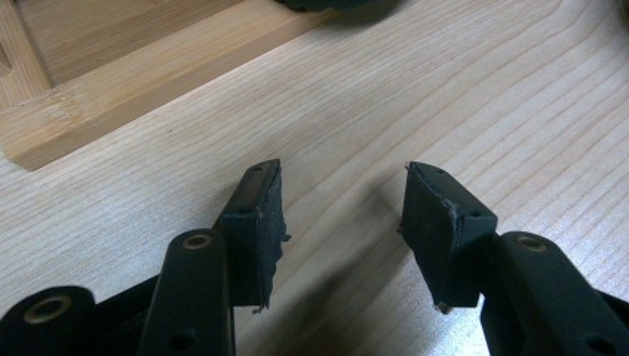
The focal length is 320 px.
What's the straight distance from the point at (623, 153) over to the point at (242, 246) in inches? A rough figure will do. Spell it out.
six inches
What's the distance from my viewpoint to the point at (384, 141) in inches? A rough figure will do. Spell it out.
five inches
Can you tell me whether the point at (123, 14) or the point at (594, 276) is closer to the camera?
the point at (594, 276)
